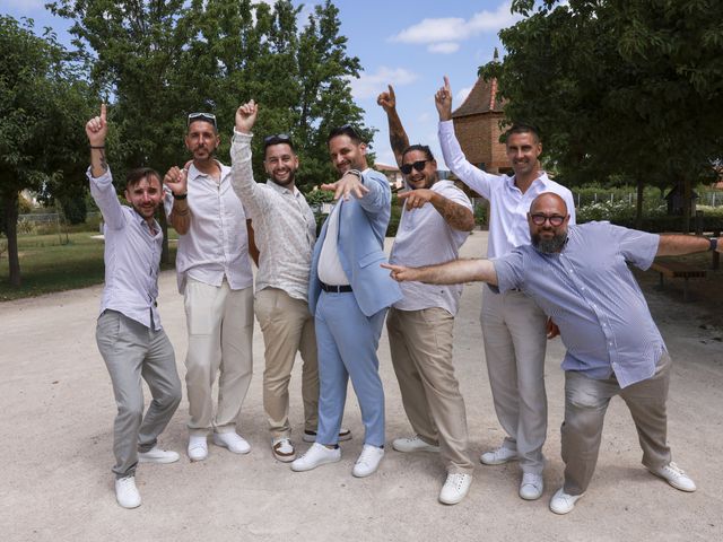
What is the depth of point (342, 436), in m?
4.727
